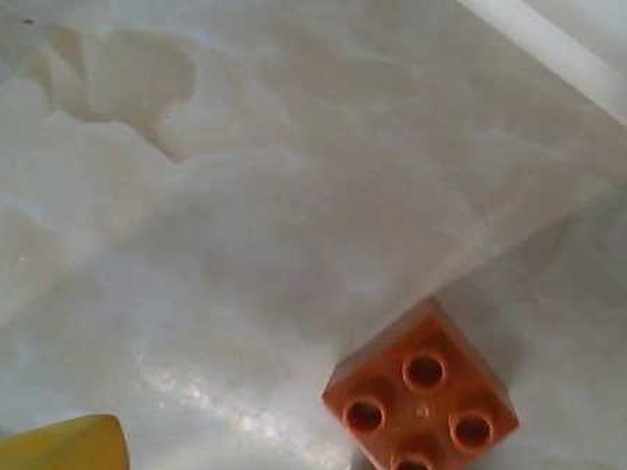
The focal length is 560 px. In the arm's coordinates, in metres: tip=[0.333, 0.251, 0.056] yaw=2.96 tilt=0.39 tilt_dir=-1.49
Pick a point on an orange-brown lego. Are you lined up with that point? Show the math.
Orange-brown lego: pixel (423, 404)
Going straight down, the gripper lands at: (396, 387)
Offset right in the image ≈ 0.006 m
Offset up in the image ≈ -0.004 m
Image right, in the arm's axes = (cos(yaw), sin(yaw)) = (cos(2.96), sin(2.96)) = (-0.984, 0.181)
Image up, in the arm's axes = (-sin(yaw), cos(yaw)) = (-0.181, -0.984)
Move = offset right × image right + offset up × image up = 0.006 × (-0.984, 0.181) + (-0.004) × (-0.181, -0.984) = (-0.005, 0.005) m
Goal = tip + move = (0.333, 0.251) + (-0.005, 0.005) = (0.328, 0.256) m
Distance to move = √((-0.005)² + 0.005²) = 0.007 m
Lined up (within 0.02 m)? 0.007 < 0.02, so yes
